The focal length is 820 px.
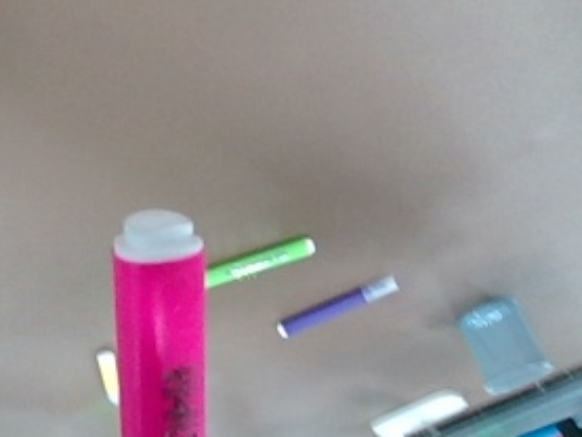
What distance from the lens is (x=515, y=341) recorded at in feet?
3.747

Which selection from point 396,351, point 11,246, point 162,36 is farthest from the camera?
point 396,351

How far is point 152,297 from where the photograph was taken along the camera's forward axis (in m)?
0.123

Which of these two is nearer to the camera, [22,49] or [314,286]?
[22,49]

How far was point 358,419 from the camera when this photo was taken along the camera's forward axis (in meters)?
1.513

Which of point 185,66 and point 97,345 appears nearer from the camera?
point 185,66

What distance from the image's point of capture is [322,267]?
0.781 metres

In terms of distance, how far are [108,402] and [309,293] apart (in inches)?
10.97

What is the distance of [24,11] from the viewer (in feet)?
1.204

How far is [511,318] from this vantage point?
44.23 inches

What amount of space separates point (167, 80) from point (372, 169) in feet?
0.746

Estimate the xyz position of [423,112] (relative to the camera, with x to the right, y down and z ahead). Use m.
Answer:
(0.091, -0.074, 0.584)

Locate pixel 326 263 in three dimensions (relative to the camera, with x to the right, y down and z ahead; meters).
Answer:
(0.032, 0.043, 0.772)

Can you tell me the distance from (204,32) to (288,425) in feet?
3.385

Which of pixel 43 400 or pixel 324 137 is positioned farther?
pixel 43 400

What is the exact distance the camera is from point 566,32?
0.559m

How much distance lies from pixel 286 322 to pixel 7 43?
1.795 ft

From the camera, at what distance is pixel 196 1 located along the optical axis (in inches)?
15.88

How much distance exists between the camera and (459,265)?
921 mm

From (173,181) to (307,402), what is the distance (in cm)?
79.0

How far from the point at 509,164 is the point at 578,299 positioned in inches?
24.10

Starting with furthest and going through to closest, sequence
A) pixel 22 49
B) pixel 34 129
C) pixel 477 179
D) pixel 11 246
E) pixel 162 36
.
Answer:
pixel 477 179 → pixel 11 246 → pixel 34 129 → pixel 162 36 → pixel 22 49

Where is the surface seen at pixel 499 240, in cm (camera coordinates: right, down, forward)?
(21.8, 2.4, 88.6)
